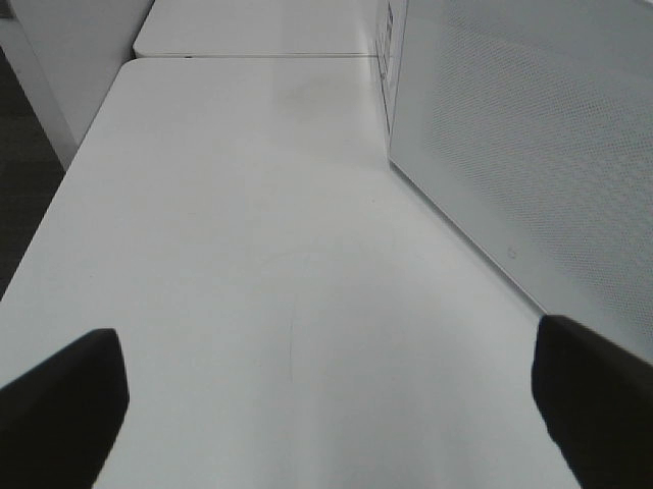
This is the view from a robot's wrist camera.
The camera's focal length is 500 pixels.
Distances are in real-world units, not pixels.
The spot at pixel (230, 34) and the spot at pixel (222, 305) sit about 18.6 inches from each other.
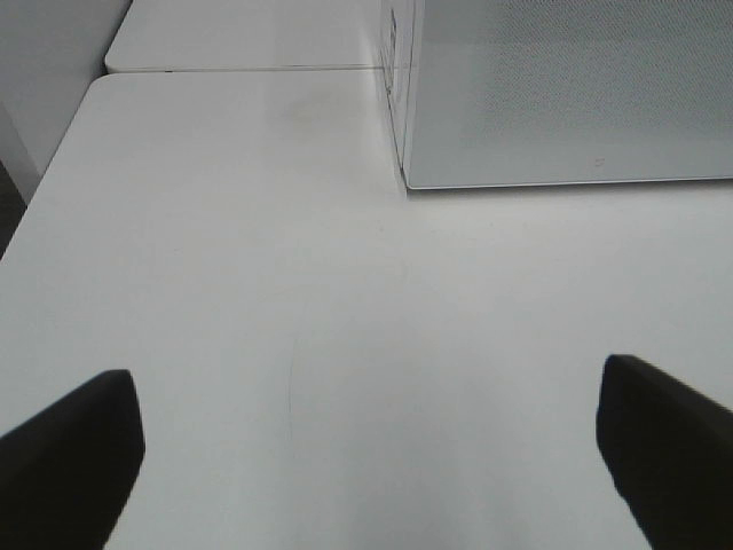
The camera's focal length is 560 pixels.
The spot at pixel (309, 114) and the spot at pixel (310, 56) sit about 4.9 inches from each other.
